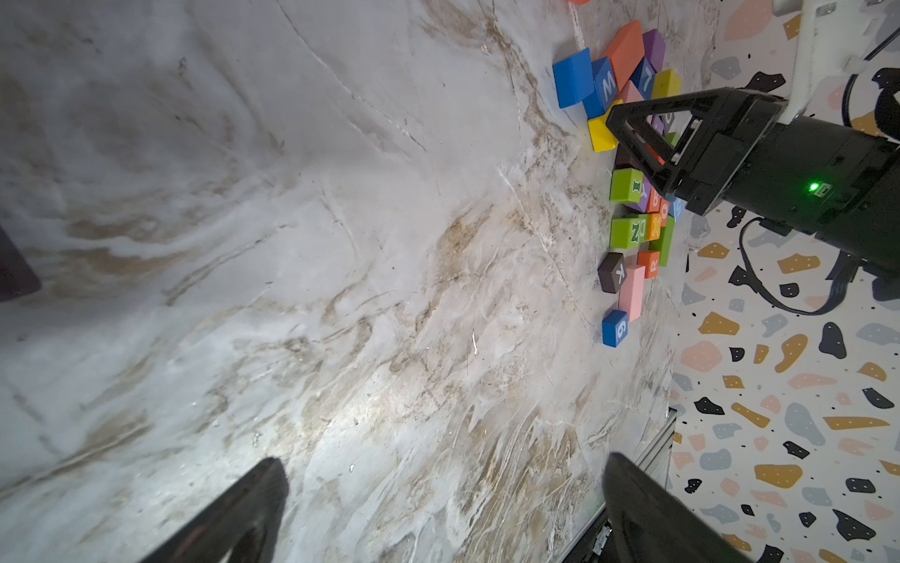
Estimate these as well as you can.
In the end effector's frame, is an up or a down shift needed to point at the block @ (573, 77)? up
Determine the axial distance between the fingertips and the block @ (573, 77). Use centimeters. approximately 21.1 centimeters
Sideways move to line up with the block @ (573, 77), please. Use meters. right 0.094 meters
